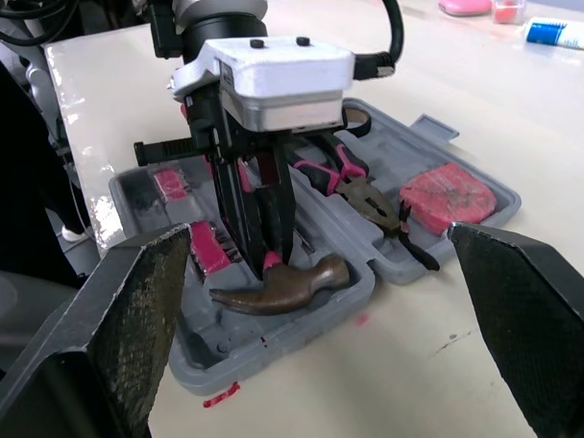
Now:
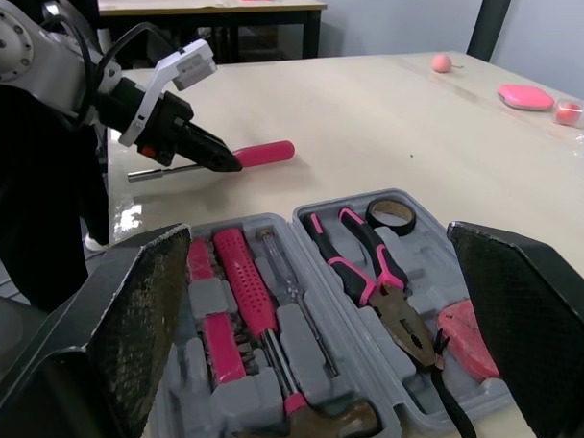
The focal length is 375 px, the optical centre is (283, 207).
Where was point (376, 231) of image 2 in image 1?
[335, 134]
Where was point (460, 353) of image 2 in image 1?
[421, 215]
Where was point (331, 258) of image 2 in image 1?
[296, 163]
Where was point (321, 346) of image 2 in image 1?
[297, 232]
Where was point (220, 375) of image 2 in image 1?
[207, 267]
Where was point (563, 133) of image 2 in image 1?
[502, 31]
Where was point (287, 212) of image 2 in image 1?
hidden
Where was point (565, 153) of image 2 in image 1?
[505, 47]
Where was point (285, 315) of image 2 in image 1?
hidden
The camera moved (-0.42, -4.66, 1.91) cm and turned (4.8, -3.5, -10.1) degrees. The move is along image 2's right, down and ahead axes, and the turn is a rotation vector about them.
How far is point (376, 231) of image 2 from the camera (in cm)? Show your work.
In image 1: (335, 134)
Lens distortion: small
Without the rotation = (335, 134) rotated by (-4.8, 3.5, 10.1) degrees = (367, 178)
Parallax in y = 178 - 231 = -53 px
Pixels from centre = 178 - 207 = -29 px
Depth = (focal length * move down - pixels from centre * move ahead) / parallax = (375 * (-4.66) - (-29) * 1.91) / (-53) = (-1747.5 - (-55.39)) / (-53) = -1692.11 / (-53) = 31.9 cm
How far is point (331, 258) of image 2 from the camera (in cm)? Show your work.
In image 1: (296, 163)
Lens distortion: small
Without the rotation = (296, 163) rotated by (-4.8, 3.5, 10.1) degrees = (324, 199)
Parallax in y = 199 - 258 = -59 px
Pixels from centre = 199 - 207 = -8 px
Depth = (focal length * move down - pixels from centre * move ahead) / parallax = (375 * (-4.66) - (-8) * 1.91) / (-59) = (-1747.5 - (-15.28)) / (-59) = -1732.22 / (-59) = 29.4 cm
